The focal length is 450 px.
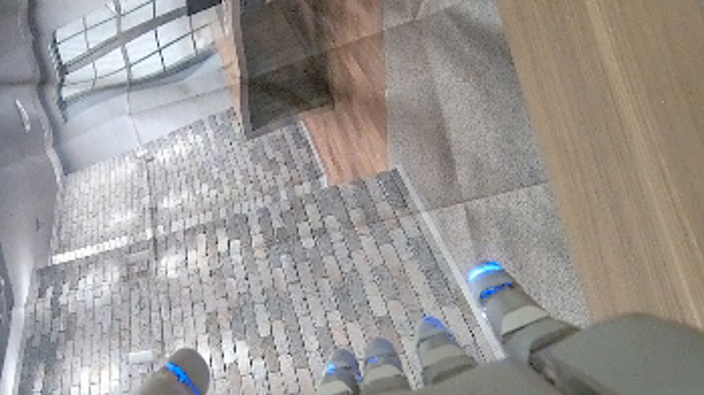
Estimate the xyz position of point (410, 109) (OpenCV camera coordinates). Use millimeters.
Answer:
(60, -87, 560)

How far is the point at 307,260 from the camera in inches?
21.22

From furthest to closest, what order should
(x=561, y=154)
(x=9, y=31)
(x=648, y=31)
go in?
(x=9, y=31) → (x=561, y=154) → (x=648, y=31)

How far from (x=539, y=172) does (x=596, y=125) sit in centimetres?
14.5

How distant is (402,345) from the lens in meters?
0.50

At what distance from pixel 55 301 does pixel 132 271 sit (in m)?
0.14

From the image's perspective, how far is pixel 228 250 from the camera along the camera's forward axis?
561mm

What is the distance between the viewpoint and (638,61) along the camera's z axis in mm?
307

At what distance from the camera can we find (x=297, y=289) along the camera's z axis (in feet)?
1.75

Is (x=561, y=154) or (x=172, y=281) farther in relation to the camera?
(x=172, y=281)

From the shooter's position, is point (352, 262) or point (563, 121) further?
point (352, 262)

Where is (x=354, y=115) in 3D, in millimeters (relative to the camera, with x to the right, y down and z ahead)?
(-4, -86, 569)

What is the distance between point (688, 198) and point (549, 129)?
195 millimetres

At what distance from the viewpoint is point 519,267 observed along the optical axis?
0.49 metres

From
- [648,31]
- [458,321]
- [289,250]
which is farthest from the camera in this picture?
[289,250]

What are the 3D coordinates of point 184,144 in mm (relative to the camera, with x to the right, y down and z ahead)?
(-234, -68, 607)

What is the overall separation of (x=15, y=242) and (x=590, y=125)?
75.8 cm

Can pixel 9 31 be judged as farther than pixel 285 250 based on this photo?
Yes

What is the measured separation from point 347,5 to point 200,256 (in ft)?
1.14

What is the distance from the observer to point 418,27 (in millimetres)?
587

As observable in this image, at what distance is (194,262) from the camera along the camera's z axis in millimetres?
565

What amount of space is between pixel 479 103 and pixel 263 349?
1.157 feet

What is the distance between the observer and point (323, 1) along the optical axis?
623mm
